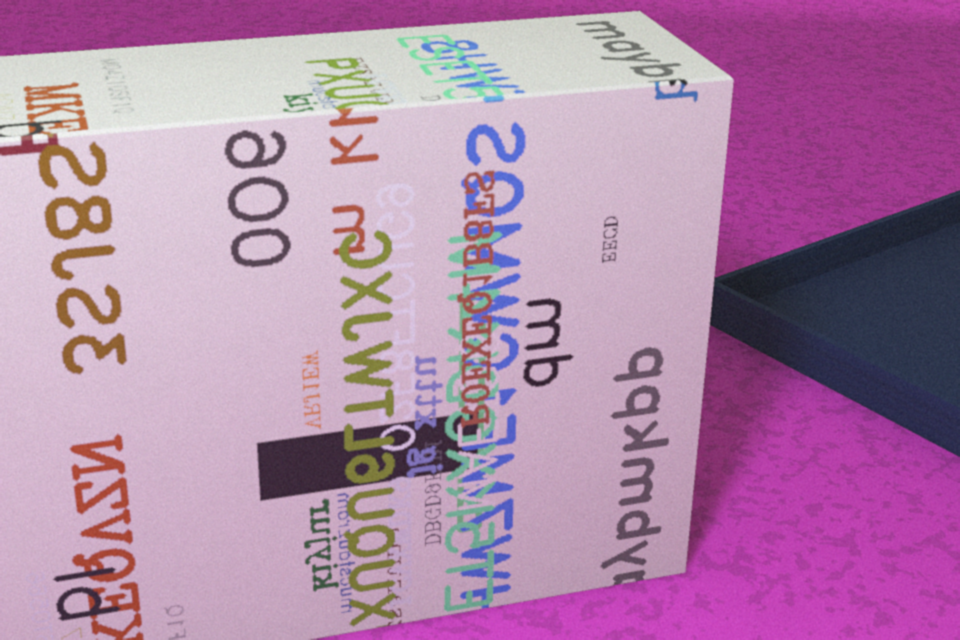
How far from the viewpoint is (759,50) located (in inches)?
36.07

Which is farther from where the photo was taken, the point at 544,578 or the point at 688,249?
the point at 544,578

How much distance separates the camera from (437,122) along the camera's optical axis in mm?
364

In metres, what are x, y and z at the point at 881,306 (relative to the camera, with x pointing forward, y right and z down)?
(0.608, 0.160, -0.005)

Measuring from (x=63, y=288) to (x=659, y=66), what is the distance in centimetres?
15.8

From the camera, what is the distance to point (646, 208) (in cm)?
39.2

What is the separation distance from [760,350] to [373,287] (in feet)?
0.79

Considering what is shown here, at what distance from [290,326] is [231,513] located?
56 millimetres

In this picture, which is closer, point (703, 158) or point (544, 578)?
point (703, 158)

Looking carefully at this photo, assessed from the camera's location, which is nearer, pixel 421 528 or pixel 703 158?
pixel 703 158

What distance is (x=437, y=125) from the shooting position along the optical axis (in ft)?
1.20

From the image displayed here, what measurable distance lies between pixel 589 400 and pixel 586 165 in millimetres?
69

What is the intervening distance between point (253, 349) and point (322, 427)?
30mm

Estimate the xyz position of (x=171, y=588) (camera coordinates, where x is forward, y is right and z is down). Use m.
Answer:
(0.402, -0.082, 0.071)

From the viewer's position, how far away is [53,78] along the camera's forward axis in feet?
1.22

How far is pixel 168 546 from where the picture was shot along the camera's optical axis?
396mm

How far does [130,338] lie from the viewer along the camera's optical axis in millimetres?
366

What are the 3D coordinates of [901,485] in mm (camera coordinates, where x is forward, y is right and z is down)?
(499, 138, 54)

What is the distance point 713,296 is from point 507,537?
0.20 meters

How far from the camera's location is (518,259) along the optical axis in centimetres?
38.8

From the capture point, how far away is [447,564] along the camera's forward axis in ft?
1.40
